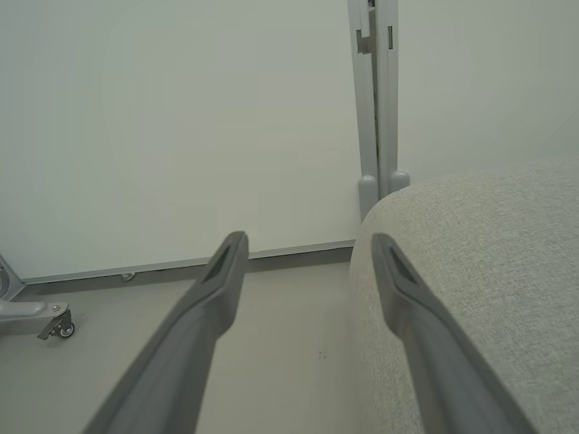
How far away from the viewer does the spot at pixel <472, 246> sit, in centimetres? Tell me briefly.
The spot at pixel <472, 246> sits 23.6cm from the camera.
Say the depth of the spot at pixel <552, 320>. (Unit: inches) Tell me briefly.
Relative to the camera, the spot at pixel <552, 320> sits at a depth of 6.6in.
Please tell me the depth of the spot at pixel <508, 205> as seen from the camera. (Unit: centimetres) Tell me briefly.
The spot at pixel <508, 205> lies at roughly 26.1cm from the camera.
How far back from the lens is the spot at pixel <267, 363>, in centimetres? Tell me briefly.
The spot at pixel <267, 363> is at a depth of 57.5cm.
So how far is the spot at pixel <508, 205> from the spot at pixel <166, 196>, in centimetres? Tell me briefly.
distance from the spot at pixel <508, 205> to the spot at pixel <166, 196> is roughly 63.0cm
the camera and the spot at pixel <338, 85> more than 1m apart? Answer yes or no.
no
